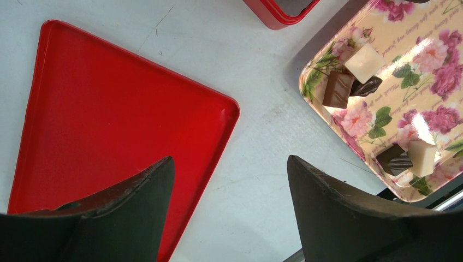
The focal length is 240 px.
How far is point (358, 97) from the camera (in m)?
0.242
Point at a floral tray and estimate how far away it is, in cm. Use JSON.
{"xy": [412, 110], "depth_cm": 24.6}
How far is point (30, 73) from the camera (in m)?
0.237
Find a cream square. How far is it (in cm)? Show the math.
Position in the image: (363, 64)
Endpoints: (353, 74), (376, 52)
Size in pixels = sqrt((376 - 353)^2 + (74 - 52)^2) = 32 px
Physical size: about 2.8 cm
Distance = focal length * physical size / size in pixels = 240 * 2.8 / 32 = 21.0 cm
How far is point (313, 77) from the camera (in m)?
0.236
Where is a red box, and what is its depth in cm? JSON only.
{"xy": [277, 20], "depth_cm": 17.4}
